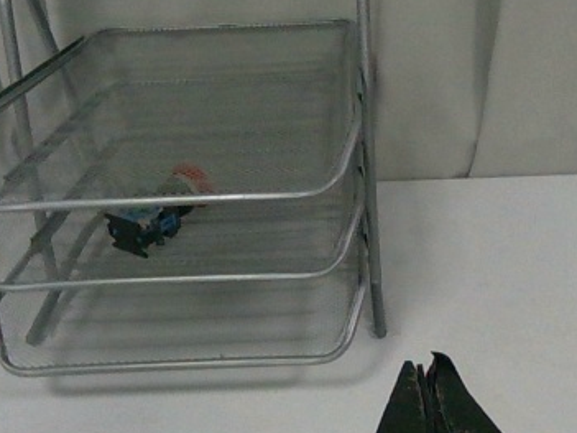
**Question:** Now find how far point (x=385, y=249) is from point (x=191, y=5).
[1] 301 mm
[2] 139 mm
**Answer:** 1

**Question:** Does point (x=540, y=209) appear deeper in the image than point (x=207, y=201)?
[1] Yes
[2] No
**Answer:** 1

**Question:** If I drew a straight line from point (x=221, y=12) to point (x=540, y=209), how long would it be?
[1] 382 mm
[2] 624 mm
[3] 233 mm
**Answer:** 1

**Question:** Estimate the camera's range to point (x=84, y=12).
[1] 1120 mm
[2] 654 mm
**Answer:** 2

**Question:** Work out how far point (x=191, y=5) is from the camera's viewpoint.
[1] 1246 mm
[2] 2405 mm
[3] 4643 mm
[4] 645 mm
**Answer:** 4

**Question:** Let me know the depth of point (x=530, y=53).
[1] 2714 mm
[2] 1322 mm
[3] 644 mm
[4] 314 mm
**Answer:** 3

**Question:** In this picture, how far from the camera is point (x=221, y=12)?
[1] 646 mm
[2] 2059 mm
[3] 1153 mm
**Answer:** 1

**Question:** How far does point (x=385, y=249) lie from the point of view of this shot?
[1] 628 mm
[2] 1174 mm
[3] 4102 mm
[4] 2194 mm
**Answer:** 1

